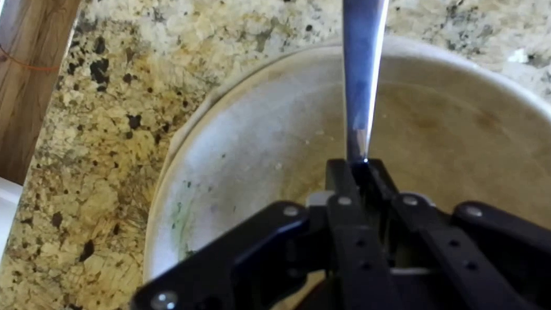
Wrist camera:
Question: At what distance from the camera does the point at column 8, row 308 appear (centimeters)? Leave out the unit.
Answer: 30.5

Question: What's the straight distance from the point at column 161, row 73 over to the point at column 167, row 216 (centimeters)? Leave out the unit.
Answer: 12.8

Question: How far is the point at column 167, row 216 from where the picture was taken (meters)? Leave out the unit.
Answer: 0.189

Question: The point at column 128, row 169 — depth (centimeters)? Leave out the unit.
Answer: 28.1

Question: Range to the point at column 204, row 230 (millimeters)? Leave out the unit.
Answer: 205

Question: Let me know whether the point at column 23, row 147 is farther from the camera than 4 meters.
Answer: Nope

